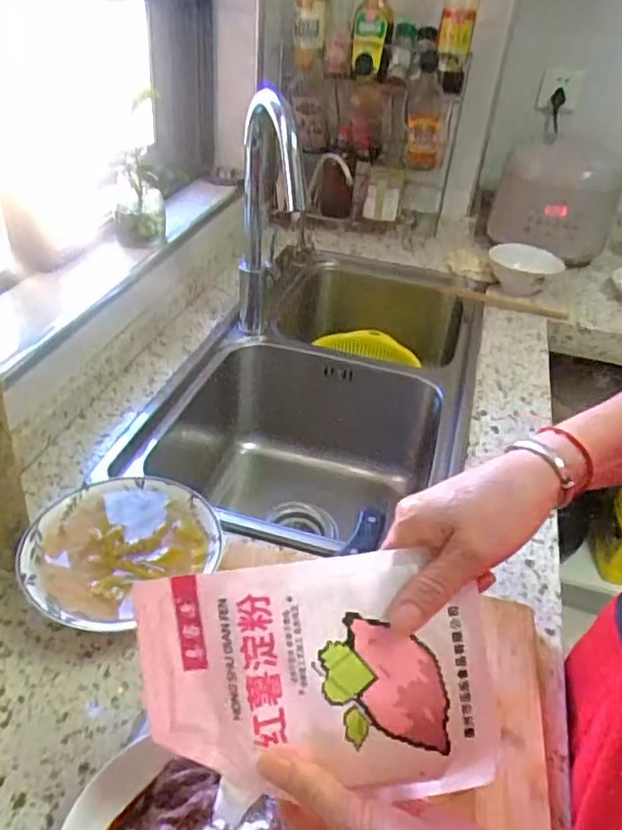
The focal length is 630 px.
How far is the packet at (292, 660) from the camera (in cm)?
35.5
